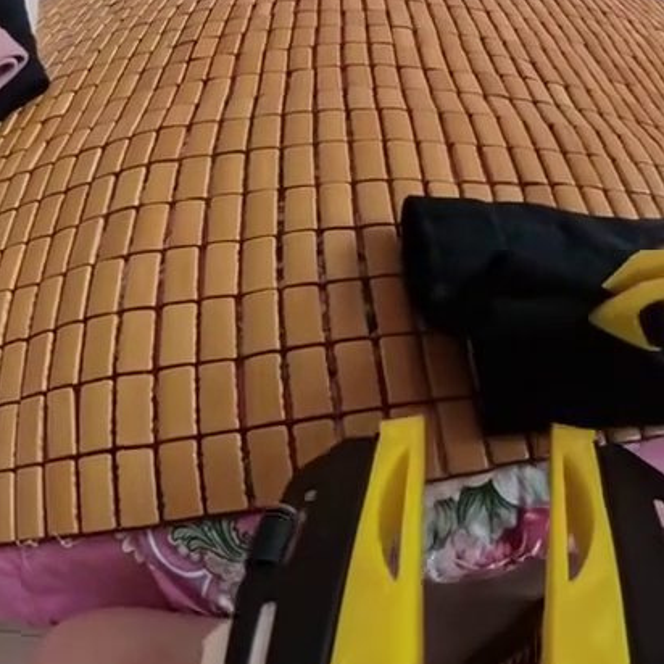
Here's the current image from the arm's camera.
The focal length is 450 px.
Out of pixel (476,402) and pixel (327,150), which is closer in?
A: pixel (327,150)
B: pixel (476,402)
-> B
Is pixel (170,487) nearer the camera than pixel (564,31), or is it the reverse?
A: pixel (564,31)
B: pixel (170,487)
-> B
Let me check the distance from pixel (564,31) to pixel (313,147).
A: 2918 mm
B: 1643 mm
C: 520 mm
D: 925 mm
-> C
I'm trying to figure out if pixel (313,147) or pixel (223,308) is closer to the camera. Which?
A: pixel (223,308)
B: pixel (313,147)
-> A
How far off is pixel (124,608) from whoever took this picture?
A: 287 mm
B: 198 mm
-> A
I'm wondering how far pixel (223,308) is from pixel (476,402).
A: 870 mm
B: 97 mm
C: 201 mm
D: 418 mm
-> C
